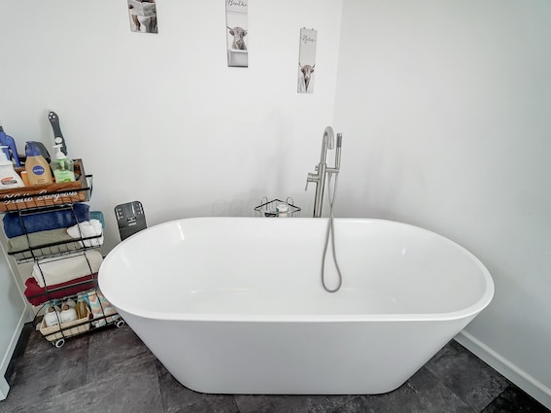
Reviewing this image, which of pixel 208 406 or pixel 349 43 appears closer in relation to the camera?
pixel 208 406

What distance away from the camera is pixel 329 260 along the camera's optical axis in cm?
159

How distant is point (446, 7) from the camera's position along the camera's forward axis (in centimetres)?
125

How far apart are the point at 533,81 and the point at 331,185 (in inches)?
48.5

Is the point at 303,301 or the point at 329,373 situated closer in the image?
the point at 329,373

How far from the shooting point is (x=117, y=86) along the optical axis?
140cm

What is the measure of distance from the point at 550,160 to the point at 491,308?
70 cm

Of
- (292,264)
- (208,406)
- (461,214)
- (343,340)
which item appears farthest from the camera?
(292,264)

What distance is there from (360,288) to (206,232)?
37.0 inches

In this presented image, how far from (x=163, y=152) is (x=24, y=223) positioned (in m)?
0.73

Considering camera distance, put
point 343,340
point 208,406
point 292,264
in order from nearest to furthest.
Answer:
point 343,340 → point 208,406 → point 292,264

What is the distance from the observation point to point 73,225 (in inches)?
47.6

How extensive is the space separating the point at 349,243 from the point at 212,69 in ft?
4.14

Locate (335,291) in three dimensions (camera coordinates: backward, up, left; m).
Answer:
(-1.57, -0.48, -0.34)

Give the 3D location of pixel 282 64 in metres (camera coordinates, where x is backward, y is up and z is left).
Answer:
(-1.70, 0.88, -0.04)

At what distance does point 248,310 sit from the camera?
4.86 ft

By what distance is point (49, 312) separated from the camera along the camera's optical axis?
135cm

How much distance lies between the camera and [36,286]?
126 centimetres

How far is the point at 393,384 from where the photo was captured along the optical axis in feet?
3.77

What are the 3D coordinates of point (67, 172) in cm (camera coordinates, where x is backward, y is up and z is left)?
(-118, 15, 90)

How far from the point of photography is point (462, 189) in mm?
1319

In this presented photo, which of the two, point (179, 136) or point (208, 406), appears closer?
point (208, 406)

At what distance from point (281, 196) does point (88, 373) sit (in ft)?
4.77
